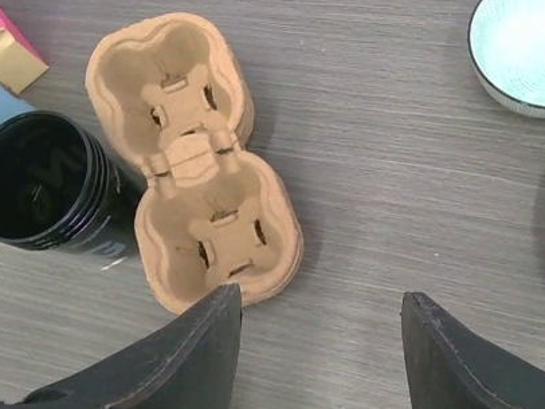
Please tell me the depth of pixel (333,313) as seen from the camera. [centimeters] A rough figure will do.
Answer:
Estimated at 38 cm.
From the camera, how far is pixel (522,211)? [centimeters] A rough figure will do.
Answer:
About 36 cm from the camera.
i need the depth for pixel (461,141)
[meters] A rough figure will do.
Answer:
0.39 m.
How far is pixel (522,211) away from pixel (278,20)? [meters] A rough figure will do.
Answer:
Roughly 0.26 m in a straight line.
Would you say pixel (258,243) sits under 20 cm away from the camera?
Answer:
No
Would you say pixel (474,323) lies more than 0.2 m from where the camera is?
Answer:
Yes
